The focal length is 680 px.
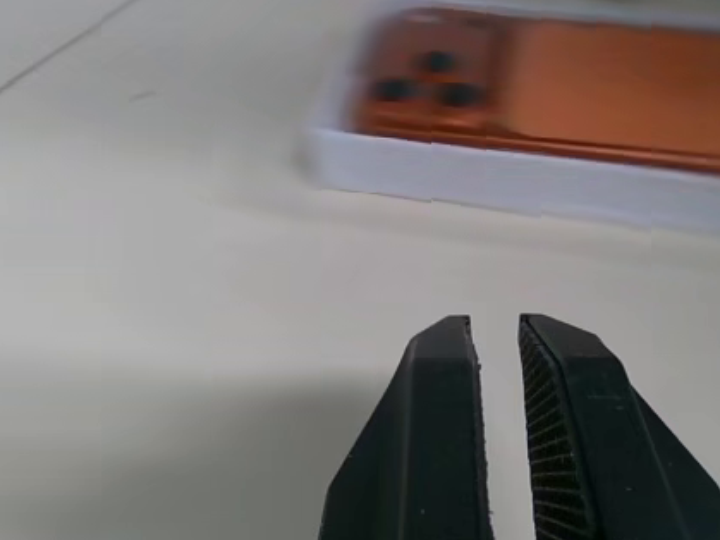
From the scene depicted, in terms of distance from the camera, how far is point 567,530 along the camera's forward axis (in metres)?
0.06

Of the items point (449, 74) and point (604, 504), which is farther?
point (449, 74)

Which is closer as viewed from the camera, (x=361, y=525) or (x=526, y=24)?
(x=361, y=525)

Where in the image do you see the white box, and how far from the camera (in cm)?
[604, 193], 18.2 cm

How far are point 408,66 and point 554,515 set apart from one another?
161 millimetres

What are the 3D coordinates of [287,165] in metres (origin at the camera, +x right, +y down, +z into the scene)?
(-0.022, -0.032, 0.214)

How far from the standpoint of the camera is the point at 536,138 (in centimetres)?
18.1

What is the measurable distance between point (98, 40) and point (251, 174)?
10.7 cm

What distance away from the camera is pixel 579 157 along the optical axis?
0.18m

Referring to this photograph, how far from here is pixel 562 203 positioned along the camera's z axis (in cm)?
18.8

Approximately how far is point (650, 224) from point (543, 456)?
0.13 meters

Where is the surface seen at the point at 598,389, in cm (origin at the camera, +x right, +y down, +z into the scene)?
(2.5, 1.3, 7.0)

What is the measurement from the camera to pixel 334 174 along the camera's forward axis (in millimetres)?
200

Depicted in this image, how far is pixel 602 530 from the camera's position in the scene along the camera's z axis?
57mm

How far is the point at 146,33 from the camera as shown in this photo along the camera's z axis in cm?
27.2

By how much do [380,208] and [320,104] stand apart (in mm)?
55

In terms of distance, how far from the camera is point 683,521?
57 mm
